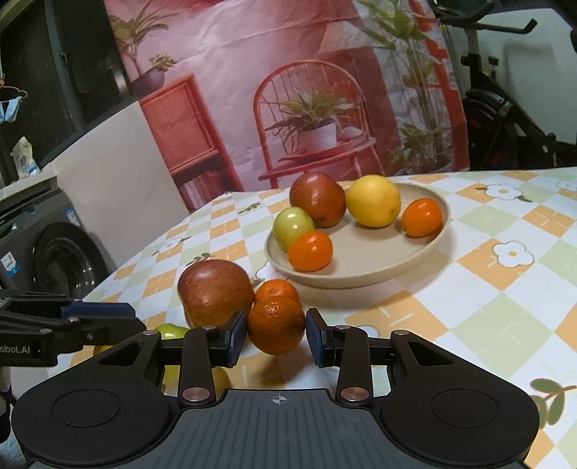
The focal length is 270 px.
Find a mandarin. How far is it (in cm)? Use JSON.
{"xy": [276, 325], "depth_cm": 13.8}
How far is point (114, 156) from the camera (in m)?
1.06
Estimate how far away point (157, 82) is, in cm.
71.4
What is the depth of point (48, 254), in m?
0.87
